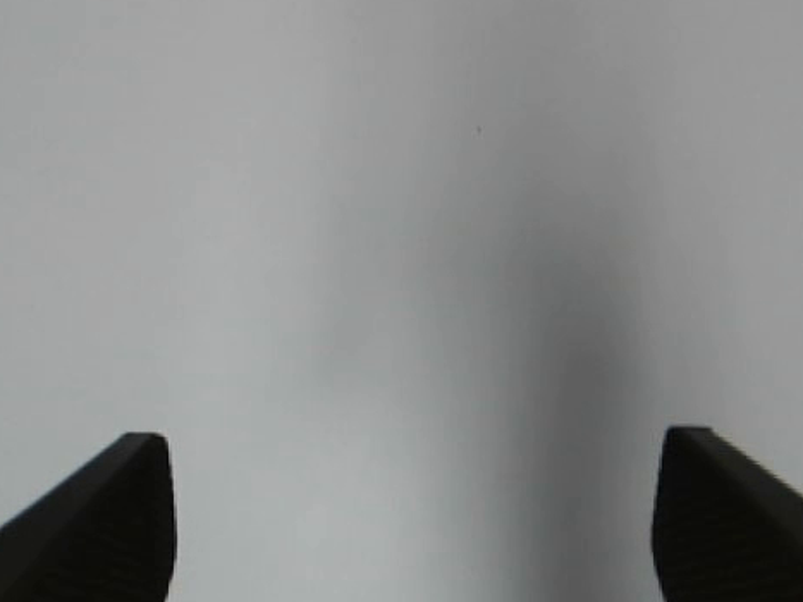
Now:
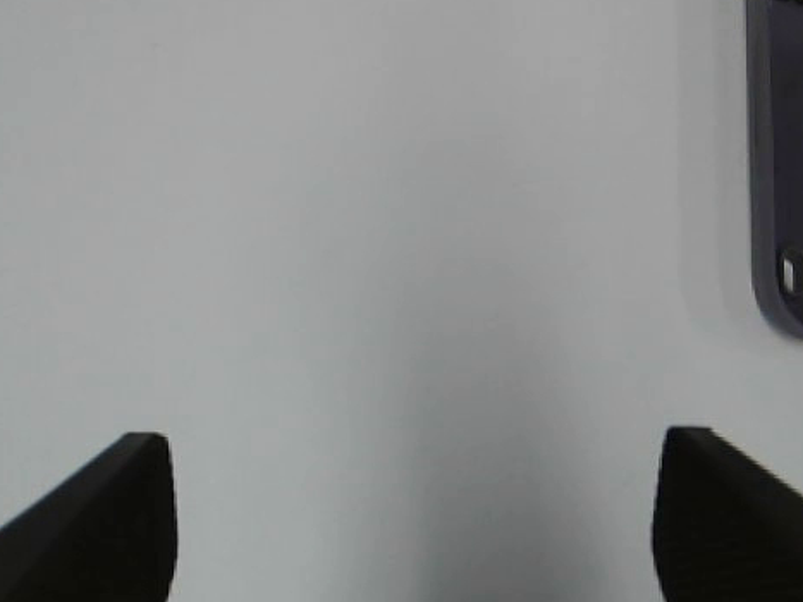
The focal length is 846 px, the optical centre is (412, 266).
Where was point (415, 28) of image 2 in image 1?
[619, 254]
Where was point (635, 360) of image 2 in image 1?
out of view
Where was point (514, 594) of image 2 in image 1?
out of view
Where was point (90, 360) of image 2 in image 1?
[239, 560]
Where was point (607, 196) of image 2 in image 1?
hidden
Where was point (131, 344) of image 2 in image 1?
[281, 552]
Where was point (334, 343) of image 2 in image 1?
[478, 586]
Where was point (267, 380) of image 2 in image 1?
out of view
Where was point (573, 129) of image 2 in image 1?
[764, 404]
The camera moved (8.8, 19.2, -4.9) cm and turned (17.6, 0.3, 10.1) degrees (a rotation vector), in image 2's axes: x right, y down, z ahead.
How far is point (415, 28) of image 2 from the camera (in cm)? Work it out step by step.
Same point in image 1: (619, 254)
Lens distortion: small
With the camera's turn undone = (619, 254) rotated by (-17.6, -0.3, -10.1) degrees = (640, 482)
Parallax in y = 482 - 28 = 454 px
Pixels from centre = 482 - 266 = 216 px
Depth = (focal length * move down - pixels from centre * move ahead) / parallax = (846 * 19.2 - 216 * (-4.9)) / 454 = (16243.2 - (-1058.4)) / 454 = 17301.6 / 454 = 38.1 cm
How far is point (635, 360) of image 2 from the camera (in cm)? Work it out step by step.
Same point in image 1: out of view, so can't triangulate
Depth ≈ 34.0 cm
